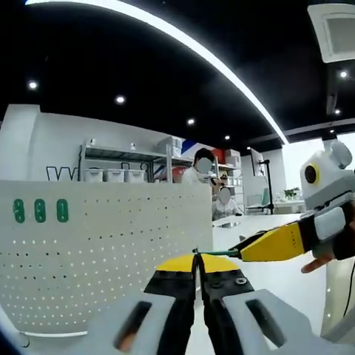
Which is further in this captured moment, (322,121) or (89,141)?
(322,121)

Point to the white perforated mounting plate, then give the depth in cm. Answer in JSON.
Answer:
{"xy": [95, 251], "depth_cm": 26.9}

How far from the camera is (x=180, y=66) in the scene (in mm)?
2044

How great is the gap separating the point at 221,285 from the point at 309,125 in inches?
219.01

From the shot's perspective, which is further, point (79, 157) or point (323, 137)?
point (323, 137)

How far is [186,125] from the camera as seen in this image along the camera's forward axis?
3.858 metres

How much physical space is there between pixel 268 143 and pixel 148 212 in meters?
5.769

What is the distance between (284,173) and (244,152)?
1734 mm

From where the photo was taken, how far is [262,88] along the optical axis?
240.2 centimetres

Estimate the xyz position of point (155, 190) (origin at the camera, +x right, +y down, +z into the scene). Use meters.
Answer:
(-0.055, 0.032, 0.393)

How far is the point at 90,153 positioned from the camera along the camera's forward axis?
2.127 meters

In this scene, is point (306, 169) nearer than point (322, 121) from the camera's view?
Yes

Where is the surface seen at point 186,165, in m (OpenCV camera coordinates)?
(0.215, -0.286, 3.658)

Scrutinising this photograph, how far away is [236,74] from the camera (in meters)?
1.612

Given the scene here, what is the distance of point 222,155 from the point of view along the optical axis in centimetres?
506.1

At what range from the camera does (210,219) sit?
20.47 inches

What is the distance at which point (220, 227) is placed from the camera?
140.9 cm

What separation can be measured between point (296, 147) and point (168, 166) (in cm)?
476.6

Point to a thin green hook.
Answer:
(214, 253)
